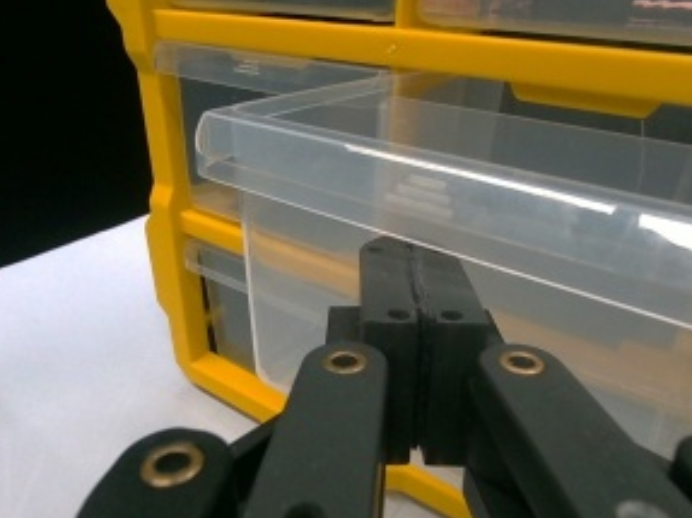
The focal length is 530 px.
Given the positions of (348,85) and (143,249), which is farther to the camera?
(143,249)

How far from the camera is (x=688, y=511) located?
0.157 ft

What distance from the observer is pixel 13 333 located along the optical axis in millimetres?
380

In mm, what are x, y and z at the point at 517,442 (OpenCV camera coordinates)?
(20, 22, 61)

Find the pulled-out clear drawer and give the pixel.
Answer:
(524, 232)

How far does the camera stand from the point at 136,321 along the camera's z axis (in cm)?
39.8

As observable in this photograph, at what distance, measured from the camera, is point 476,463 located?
80 mm

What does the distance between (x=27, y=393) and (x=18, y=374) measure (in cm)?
2.2

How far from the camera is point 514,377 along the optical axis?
0.230 ft

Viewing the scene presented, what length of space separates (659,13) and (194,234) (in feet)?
0.725

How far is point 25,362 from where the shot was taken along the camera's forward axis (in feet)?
1.156

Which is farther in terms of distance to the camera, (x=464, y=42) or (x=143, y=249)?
(x=143, y=249)

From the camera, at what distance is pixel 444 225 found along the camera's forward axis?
0.316 ft

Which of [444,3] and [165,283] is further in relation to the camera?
[165,283]

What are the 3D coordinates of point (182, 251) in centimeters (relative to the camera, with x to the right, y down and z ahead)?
(-8.8, -0.4, 28.5)

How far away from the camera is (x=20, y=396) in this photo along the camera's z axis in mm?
324

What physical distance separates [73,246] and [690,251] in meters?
0.524

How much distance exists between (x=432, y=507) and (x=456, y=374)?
0.194 meters
